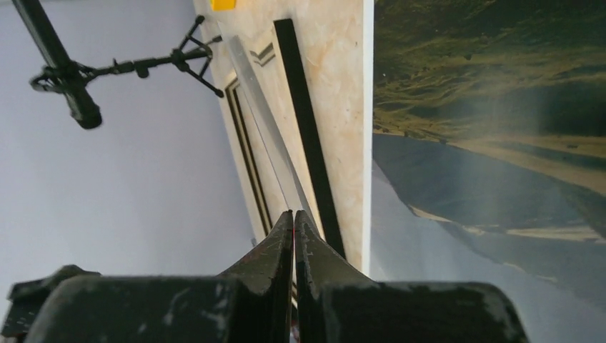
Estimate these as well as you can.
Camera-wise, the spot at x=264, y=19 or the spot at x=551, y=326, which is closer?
The spot at x=551, y=326
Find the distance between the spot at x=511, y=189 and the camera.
14.3 cm
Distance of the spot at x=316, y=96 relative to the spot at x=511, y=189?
19.6 cm
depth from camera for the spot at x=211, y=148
86.2 cm
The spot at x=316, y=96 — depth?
29.9 cm
